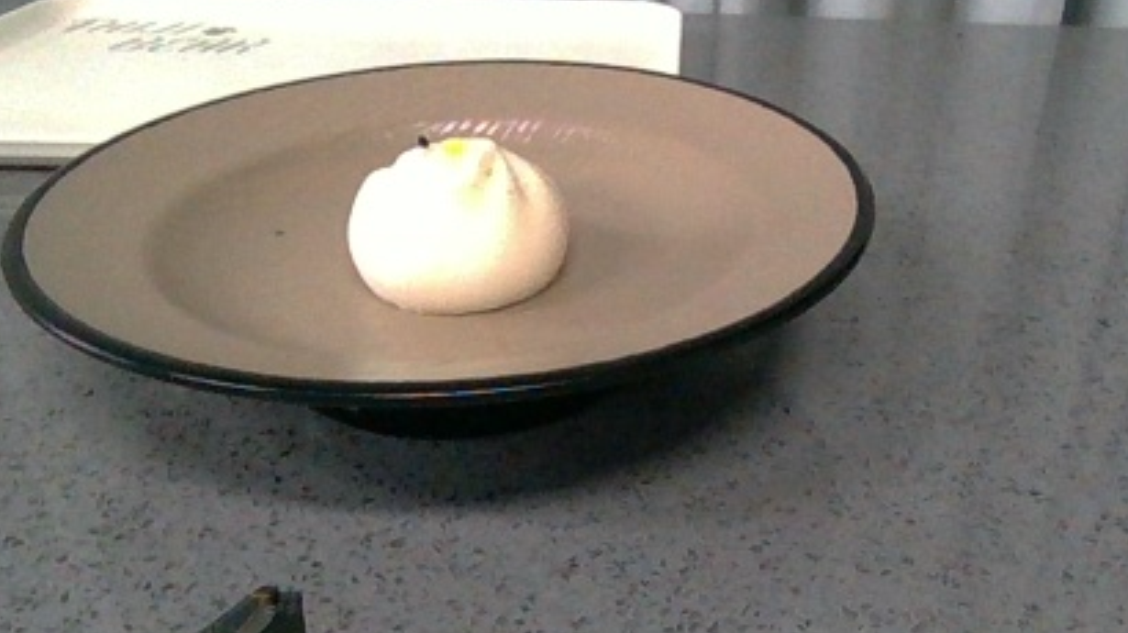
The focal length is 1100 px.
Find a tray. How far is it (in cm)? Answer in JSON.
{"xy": [48, 81], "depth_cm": 54.3}
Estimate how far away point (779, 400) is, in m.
0.30
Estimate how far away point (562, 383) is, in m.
0.22
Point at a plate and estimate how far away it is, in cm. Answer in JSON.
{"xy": [182, 254], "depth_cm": 30.2}
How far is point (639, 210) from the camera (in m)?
0.34
